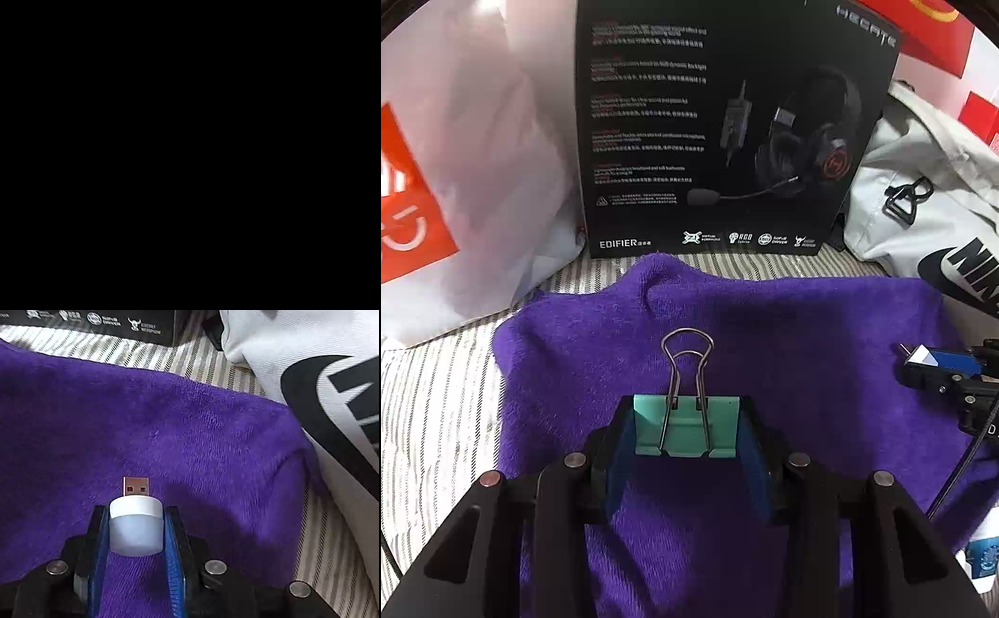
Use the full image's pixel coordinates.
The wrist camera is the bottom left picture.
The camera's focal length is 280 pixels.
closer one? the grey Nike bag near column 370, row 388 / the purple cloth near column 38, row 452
the grey Nike bag
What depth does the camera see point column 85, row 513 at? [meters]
approximately 0.142 meters
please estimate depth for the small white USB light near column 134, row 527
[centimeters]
approximately 11.0 centimeters
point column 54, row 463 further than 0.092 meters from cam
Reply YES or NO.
YES
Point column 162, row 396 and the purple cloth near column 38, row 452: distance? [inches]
approximately 3.2 inches
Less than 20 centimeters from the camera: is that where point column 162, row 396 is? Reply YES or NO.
YES
